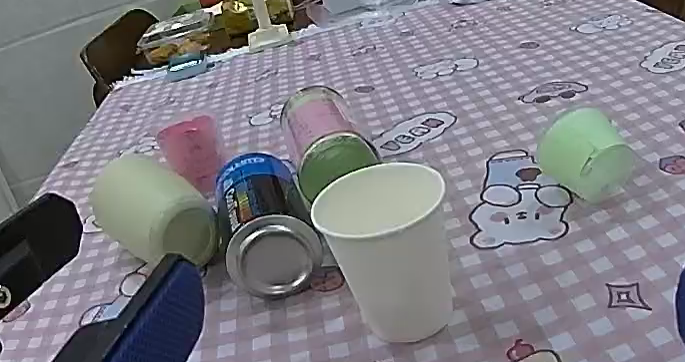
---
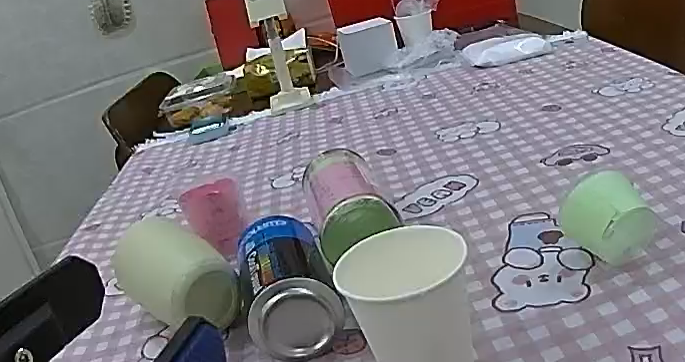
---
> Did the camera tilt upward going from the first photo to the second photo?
Yes
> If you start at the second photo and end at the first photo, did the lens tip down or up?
Down
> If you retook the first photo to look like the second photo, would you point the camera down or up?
Up
